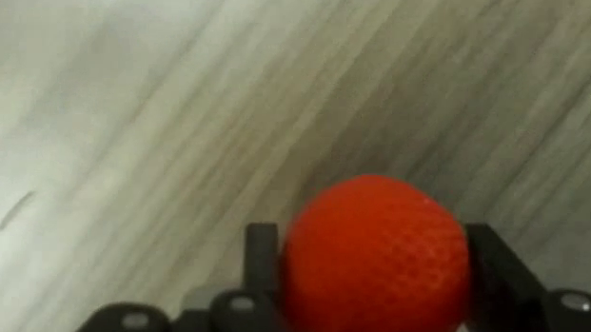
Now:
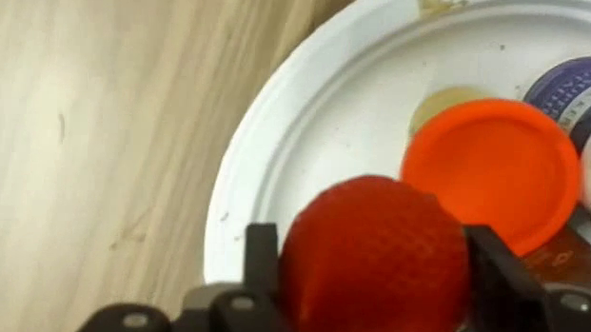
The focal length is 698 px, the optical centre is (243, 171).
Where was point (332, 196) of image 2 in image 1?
moved
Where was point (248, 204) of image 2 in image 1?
out of view
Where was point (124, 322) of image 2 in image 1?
on the gripper
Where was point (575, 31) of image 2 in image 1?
out of view
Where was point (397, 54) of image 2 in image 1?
out of view
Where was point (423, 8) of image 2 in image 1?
out of view
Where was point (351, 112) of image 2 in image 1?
out of view
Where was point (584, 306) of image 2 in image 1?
on the gripper
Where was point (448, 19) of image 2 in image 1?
out of view
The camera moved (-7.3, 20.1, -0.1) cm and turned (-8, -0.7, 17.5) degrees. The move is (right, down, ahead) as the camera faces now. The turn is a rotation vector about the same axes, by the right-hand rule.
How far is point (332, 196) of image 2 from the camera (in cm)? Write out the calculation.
Match in image 1: it moved, so can't triangulate
Depth ≈ 15.8 cm
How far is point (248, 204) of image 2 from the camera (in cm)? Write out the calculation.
Match in image 1: out of view, so can't triangulate
Depth ≈ 24.8 cm
